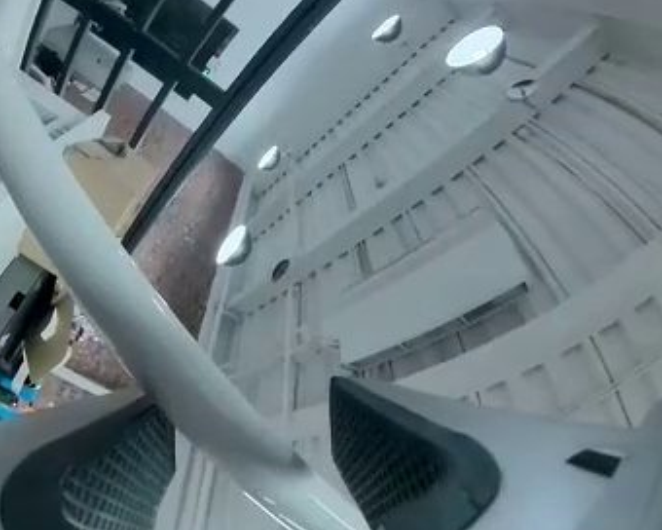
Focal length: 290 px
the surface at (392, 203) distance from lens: 307.5 cm
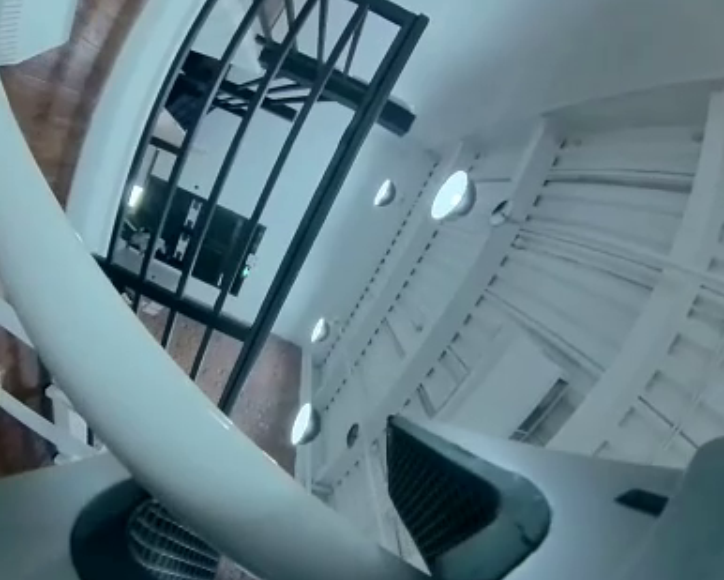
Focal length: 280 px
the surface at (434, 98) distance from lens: 340.3 cm
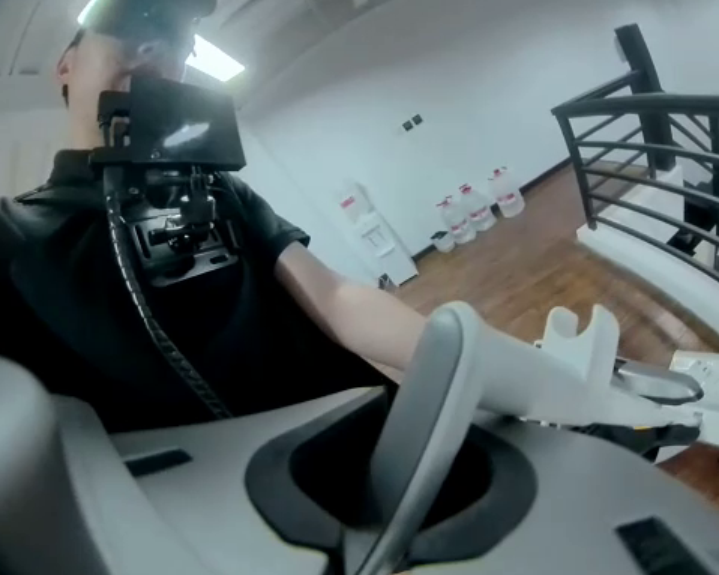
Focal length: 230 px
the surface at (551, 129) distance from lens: 166.5 cm
